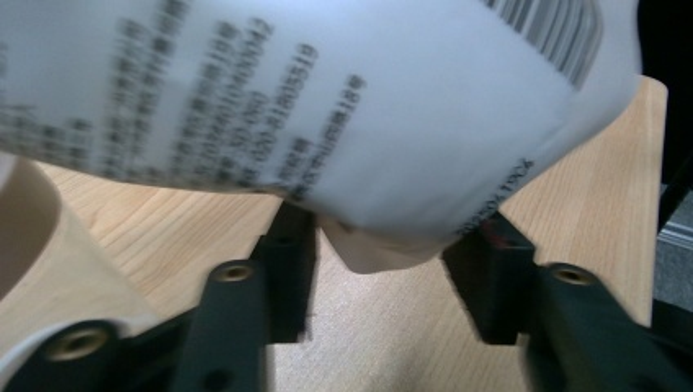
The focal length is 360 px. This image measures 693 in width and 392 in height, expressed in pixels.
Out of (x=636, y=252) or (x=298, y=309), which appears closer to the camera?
(x=298, y=309)

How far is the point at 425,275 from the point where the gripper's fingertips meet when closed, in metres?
0.059

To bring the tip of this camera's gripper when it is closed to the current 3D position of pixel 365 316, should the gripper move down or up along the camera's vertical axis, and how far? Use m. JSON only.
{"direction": "down", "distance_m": 0.042}

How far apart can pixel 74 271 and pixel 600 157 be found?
0.298 metres

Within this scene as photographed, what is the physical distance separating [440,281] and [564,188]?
0.098 m

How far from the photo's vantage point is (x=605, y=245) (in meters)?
0.163

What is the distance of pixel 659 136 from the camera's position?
0.737 ft

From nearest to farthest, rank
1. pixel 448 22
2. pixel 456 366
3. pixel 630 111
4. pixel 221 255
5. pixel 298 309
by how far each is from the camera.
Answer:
pixel 448 22
pixel 298 309
pixel 456 366
pixel 221 255
pixel 630 111

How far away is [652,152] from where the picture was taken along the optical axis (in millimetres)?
213

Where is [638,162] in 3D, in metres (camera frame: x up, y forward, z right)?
(0.020, 0.207, 0.171)

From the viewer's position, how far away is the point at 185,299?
15.8 centimetres

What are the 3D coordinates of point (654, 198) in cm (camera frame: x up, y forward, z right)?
(-0.1, 18.4, 16.1)

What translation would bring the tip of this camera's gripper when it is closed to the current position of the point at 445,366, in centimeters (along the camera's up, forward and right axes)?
(-5.4, 1.5, 2.6)

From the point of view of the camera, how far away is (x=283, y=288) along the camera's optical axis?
7.3 centimetres

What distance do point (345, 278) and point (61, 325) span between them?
0.125 metres

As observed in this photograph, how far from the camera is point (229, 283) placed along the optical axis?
0.065 m

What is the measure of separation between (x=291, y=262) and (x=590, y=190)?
0.618ft

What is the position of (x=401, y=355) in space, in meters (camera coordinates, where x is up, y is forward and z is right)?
(-0.059, 0.132, 0.020)

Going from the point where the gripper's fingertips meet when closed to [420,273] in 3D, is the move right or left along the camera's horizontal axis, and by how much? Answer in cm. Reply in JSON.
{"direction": "right", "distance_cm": 2.4}

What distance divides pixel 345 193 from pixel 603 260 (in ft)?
0.497

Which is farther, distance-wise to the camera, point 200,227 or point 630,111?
point 630,111

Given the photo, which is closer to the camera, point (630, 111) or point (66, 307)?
point (66, 307)

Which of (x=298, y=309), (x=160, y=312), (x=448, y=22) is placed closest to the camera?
(x=448, y=22)

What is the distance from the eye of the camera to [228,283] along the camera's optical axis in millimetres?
65

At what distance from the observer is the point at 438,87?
0.184 ft

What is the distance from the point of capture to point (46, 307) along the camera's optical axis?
161 millimetres
